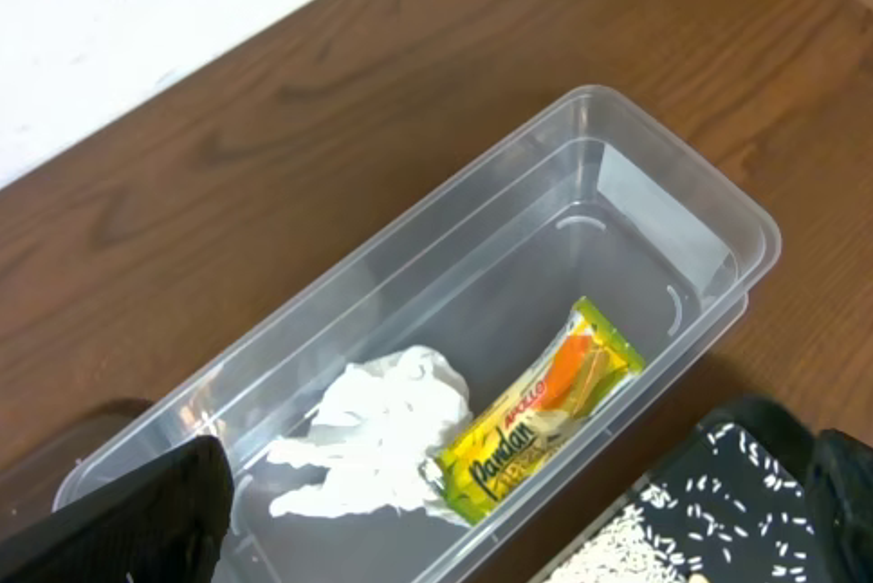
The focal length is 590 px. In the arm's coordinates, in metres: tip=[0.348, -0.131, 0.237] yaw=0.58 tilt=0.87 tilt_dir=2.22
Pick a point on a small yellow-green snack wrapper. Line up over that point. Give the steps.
Small yellow-green snack wrapper: pixel (540, 399)
Spot straight below the gripper: (549, 529)
Gap right in the image ≈ -0.003 m
Gap up in the image ≈ 0.065 m
Image right, in the arm's axes = (cos(yaw), sin(yaw)) = (cos(0.58), sin(0.58)) = (0.836, 0.548)
Image up, in the arm's axes = (-sin(yaw), cos(yaw)) = (-0.548, 0.836)
Move = gap right × image right + gap up × image up = -0.003 × (0.836, 0.548) + 0.065 × (-0.548, 0.836) = (-0.038, 0.053) m
New position = tip + move = (0.348, -0.131) + (-0.038, 0.053) = (0.310, -0.078) m
Length of the move = √((-0.038)² + 0.053²) = 0.065 m
Lined up before moving (within 0.02 m)? 0.065 ≥ 0.02, so no
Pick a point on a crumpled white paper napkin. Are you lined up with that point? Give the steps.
Crumpled white paper napkin: pixel (377, 428)
Spot straight below the gripper: (549, 529)
Gap right in the image ≈ -0.090 m
Gap up in the image ≈ 0.048 m
Image right, in the arm's axes = (cos(yaw), sin(yaw)) = (cos(0.58), sin(0.58)) = (0.836, 0.548)
Image up, in the arm's axes = (-sin(yaw), cos(yaw)) = (-0.548, 0.836)
Move = gap right × image right + gap up × image up = -0.090 × (0.836, 0.548) + 0.048 × (-0.548, 0.836) = (-0.102, -0.009) m
New position = tip + move = (0.348, -0.131) + (-0.102, -0.009) = (0.246, -0.140) m
Length of the move = √((-0.102)² + (-0.009)²) = 0.102 m
Lined up (within 0.02 m)? 0.102 ≥ 0.02, so no
